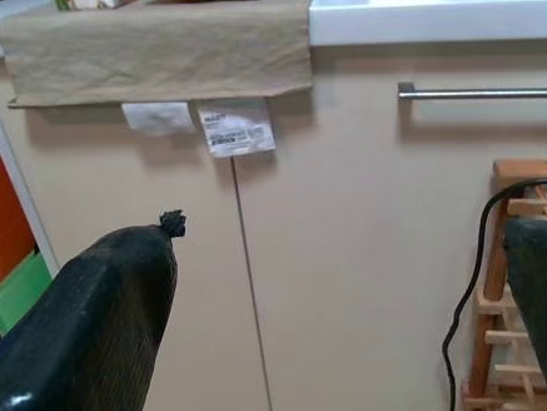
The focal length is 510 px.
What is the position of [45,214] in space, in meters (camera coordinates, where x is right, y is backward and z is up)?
(-0.303, -0.698, -0.012)

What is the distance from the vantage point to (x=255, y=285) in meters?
0.699

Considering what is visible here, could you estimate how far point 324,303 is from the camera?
692 millimetres

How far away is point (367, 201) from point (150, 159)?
260 mm

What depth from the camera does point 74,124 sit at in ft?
1.984

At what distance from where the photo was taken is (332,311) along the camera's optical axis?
69.9 centimetres

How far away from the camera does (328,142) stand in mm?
556

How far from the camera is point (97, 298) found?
70 mm

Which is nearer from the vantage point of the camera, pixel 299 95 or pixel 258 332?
pixel 299 95

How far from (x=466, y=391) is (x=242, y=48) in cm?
55.4

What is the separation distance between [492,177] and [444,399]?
38.8 cm

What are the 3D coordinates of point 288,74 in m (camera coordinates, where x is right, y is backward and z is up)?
(0.015, -0.499, 0.128)

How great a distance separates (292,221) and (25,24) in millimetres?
361

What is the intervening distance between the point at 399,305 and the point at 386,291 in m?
0.029

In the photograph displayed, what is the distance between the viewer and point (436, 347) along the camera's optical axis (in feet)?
2.302

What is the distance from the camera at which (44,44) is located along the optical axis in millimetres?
533

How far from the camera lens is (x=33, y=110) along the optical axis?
0.606 metres

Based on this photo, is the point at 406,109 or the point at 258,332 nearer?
the point at 406,109

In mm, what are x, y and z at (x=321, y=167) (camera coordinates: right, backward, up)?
(54, -575, 43)

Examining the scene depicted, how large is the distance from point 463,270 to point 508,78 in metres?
0.243
